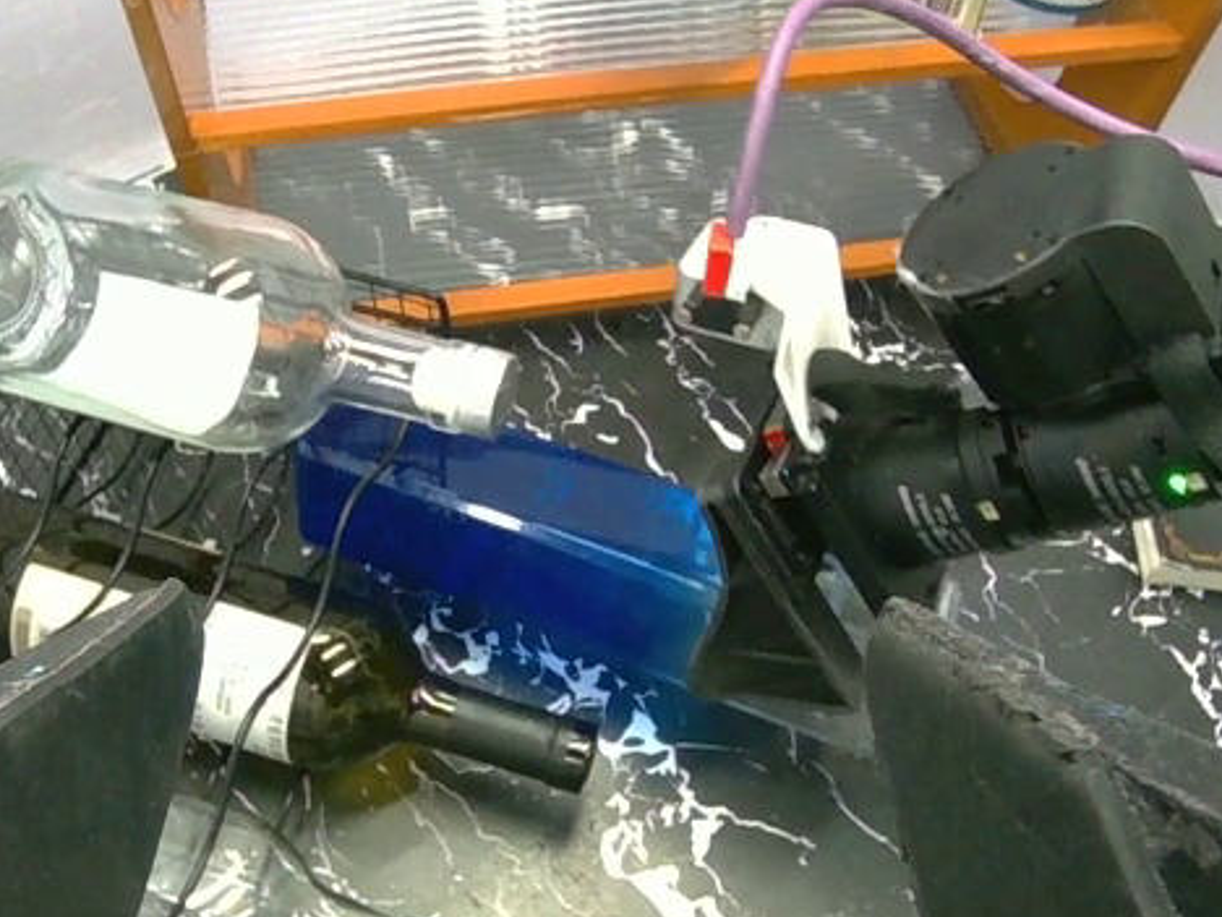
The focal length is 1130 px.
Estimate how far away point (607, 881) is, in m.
0.476
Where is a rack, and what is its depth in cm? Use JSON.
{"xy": [1126, 56], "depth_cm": 53.7}
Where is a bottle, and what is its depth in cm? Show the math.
Position in the image: (134, 304)
Endpoints: (174, 436), (231, 208)
Span in pixels = sqrt((231 - 174)^2 + (436 - 208)^2) = 235 px
True span: about 8.9 cm
Depth = focal length * true span / span in pixels = 1130 * 8.9 / 235 = 42.8 cm
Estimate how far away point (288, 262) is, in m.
0.424
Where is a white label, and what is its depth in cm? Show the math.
Position in the image: (150, 374)
Endpoints: (123, 421), (162, 283)
Span in pixels = sqrt((162 - 123)^2 + (421 - 283)^2) = 143 px
True span: about 5.4 cm
Depth = focal length * true span / span in pixels = 1130 * 5.4 / 143 = 42.7 cm
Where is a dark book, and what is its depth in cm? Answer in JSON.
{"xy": [1202, 552], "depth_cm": 55.0}
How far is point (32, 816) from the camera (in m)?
0.104
